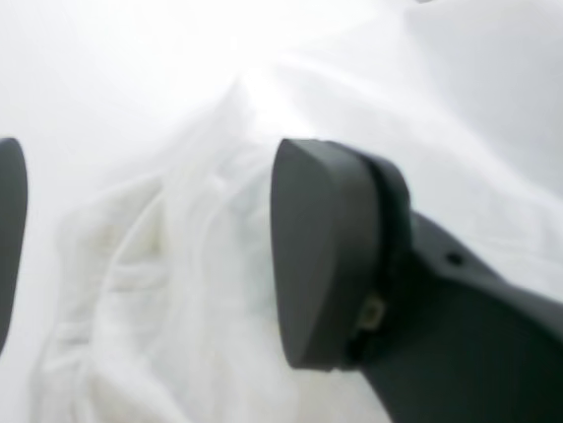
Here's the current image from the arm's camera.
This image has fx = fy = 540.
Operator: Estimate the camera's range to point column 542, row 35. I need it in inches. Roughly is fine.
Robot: That's 9 inches.
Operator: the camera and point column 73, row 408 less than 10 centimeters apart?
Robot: No.
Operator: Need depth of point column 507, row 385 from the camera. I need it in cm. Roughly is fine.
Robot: Roughly 7 centimeters from the viewpoint.
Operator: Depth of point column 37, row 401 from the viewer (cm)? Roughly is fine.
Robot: Looks like 21 centimeters.
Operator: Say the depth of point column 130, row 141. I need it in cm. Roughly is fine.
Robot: Point column 130, row 141 sits about 29 centimeters away.
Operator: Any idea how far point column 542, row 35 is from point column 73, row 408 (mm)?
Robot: Approximately 232 millimeters.
